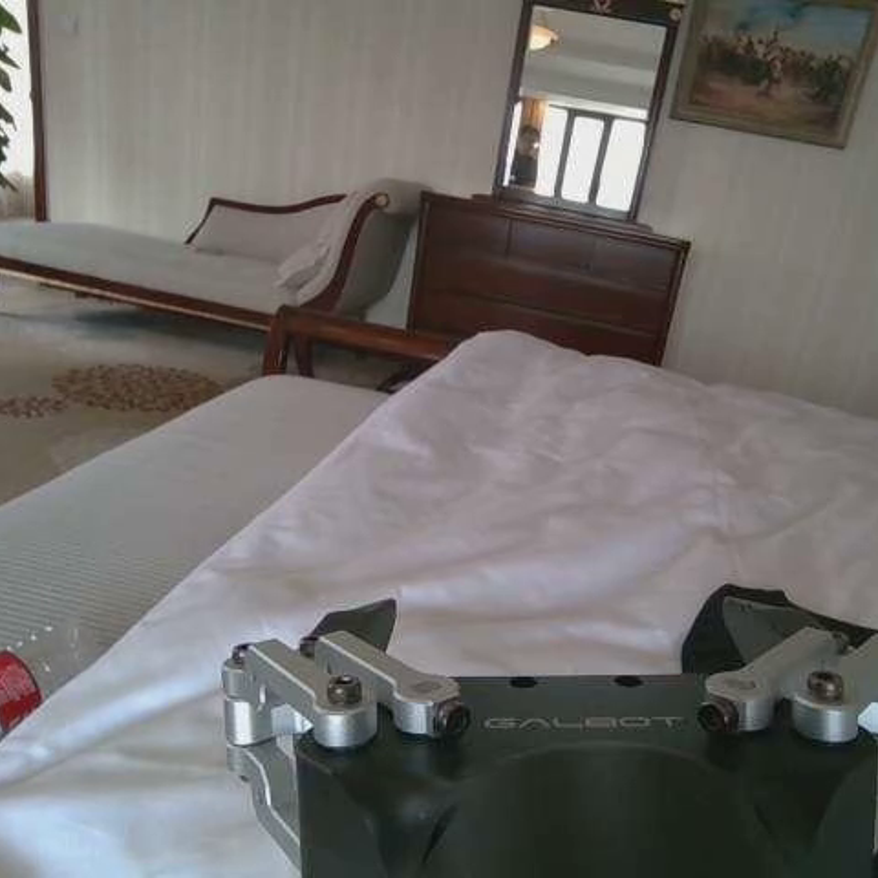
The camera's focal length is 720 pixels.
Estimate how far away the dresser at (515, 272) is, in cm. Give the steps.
Actual size ≈ 113.6 cm
Edge pixels: (416, 259), (675, 294)
Size in the image = √((675 - 416)² + (294 - 259)²) = 261 px
Depth = focal length · actual size / size in the image = 720 · 113.6 / 261 = 313.4 cm
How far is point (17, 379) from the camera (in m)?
2.570
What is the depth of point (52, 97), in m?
3.578
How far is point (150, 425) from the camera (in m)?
2.411
